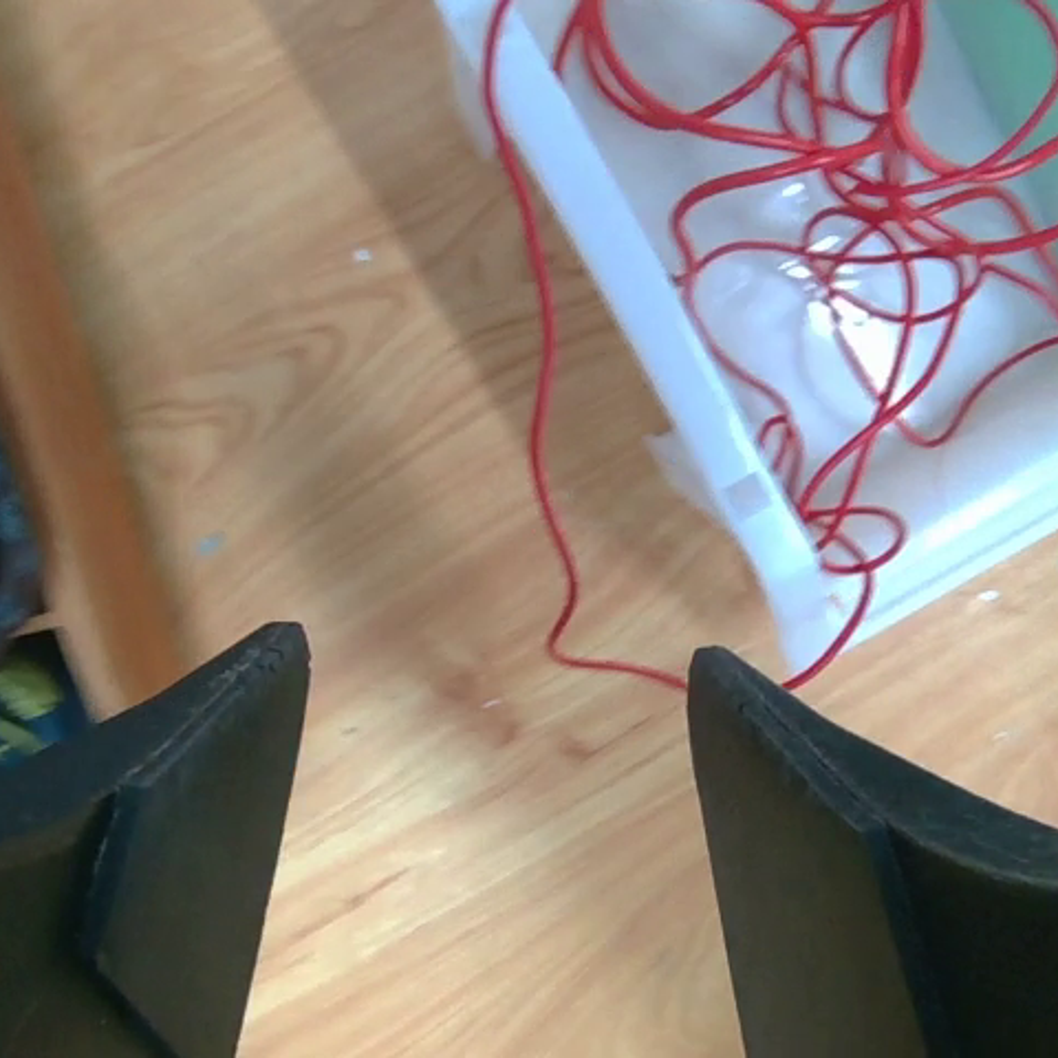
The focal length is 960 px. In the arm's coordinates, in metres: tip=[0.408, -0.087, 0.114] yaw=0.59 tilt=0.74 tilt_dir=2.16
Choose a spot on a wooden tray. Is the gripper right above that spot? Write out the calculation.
Wooden tray: at (23, 375)
Spot straight below the gripper: (500, 558)
Offset right in the image ≈ -0.094 m
Offset up in the image ≈ 0.044 m
Image right, in the arm's axes = (cos(yaw), sin(yaw)) = (cos(0.59), sin(0.59)) = (0.831, 0.556)
Image up, in the arm's axes = (-sin(yaw), cos(yaw)) = (-0.556, 0.831)
Move = offset right * image right + offset up * image up = -0.094 * (0.831, 0.556) + 0.044 * (-0.556, 0.831) = (-0.103, -0.016) m
Target = tip + move = (0.408, -0.087) + (-0.103, -0.016) = (0.305, -0.103) m
Distance to move = sqrt((-0.103)^2 + (-0.016)^2) = 0.104 m
Lined up (within 0.02 m)? 0.104 >= 0.02, so no
